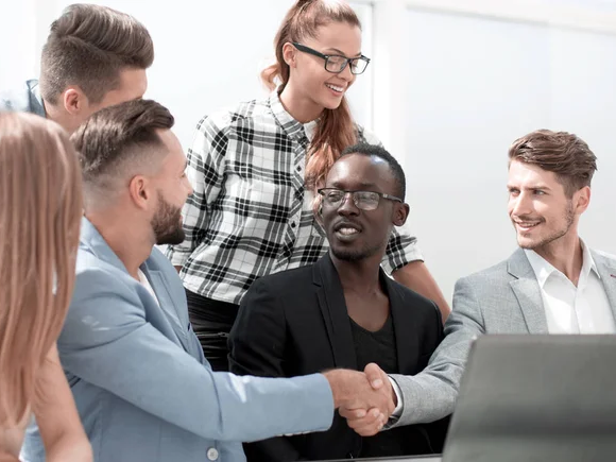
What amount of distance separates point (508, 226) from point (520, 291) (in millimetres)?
1893

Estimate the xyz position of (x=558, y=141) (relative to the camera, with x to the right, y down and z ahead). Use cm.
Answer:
(70, -25, 252)

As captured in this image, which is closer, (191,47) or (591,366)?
(591,366)

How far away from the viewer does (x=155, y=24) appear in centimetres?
342

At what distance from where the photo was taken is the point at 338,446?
6.66 feet

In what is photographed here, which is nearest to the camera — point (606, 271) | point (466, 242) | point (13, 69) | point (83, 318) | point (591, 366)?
point (591, 366)

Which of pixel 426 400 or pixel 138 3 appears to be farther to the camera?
pixel 138 3

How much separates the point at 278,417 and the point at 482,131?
2.79 meters

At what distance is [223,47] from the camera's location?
11.8 feet

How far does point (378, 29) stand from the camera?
388 cm

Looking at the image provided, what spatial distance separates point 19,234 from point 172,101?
7.65ft

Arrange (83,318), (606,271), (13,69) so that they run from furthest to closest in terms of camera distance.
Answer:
(13,69) → (606,271) → (83,318)

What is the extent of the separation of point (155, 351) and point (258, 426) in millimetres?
226

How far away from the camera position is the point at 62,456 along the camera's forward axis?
1331mm

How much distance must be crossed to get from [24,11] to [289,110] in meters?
1.21

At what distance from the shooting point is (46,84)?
7.15ft

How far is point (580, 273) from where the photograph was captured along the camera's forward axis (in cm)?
251

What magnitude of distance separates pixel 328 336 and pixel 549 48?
2.66 metres

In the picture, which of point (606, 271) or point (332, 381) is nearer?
point (332, 381)

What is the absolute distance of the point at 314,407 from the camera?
1614mm

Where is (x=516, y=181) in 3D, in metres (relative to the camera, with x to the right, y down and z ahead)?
(0.58, -0.14, 2.51)

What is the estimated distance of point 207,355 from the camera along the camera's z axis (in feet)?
7.80

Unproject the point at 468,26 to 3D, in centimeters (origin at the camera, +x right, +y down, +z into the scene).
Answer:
(73, -93, 408)
